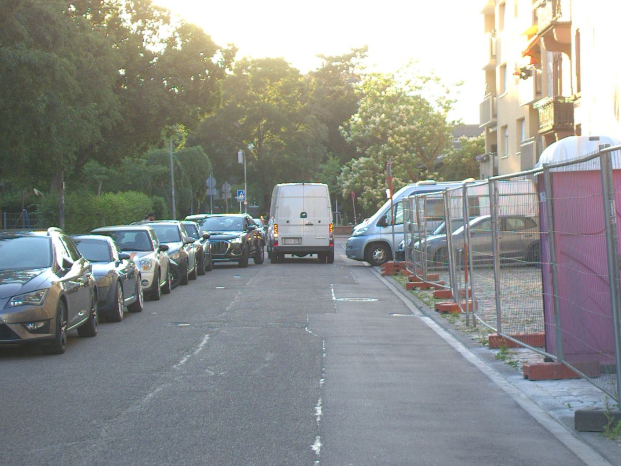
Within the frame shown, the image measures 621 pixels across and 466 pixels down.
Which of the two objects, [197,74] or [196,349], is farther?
[197,74]

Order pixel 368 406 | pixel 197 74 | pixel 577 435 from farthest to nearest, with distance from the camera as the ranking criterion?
pixel 197 74
pixel 368 406
pixel 577 435

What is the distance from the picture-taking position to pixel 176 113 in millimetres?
53672

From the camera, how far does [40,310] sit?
16.5 metres

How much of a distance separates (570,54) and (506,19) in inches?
824

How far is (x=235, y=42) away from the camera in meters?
54.8

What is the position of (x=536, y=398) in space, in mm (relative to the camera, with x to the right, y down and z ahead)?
(1956, 1421, 12974)

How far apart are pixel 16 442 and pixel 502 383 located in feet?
18.0

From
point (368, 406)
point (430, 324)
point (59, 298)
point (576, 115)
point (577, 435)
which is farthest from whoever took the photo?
point (576, 115)

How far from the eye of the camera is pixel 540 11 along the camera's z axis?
188 feet

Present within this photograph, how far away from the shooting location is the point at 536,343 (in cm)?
1738

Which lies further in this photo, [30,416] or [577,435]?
[30,416]

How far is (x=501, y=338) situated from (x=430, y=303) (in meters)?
7.59

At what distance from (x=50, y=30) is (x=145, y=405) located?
19.1m

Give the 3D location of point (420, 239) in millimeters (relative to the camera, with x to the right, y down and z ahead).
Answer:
(2803, 162, 38287)

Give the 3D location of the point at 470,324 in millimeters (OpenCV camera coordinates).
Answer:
(2313, 1316, 21747)

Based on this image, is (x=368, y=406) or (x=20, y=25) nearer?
(x=368, y=406)

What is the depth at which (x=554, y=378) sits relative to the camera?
13901 mm

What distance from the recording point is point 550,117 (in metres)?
59.4

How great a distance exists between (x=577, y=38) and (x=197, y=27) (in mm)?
15881

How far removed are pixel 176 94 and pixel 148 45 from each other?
1966 mm

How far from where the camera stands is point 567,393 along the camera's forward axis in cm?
1307

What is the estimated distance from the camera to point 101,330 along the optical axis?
64.1ft
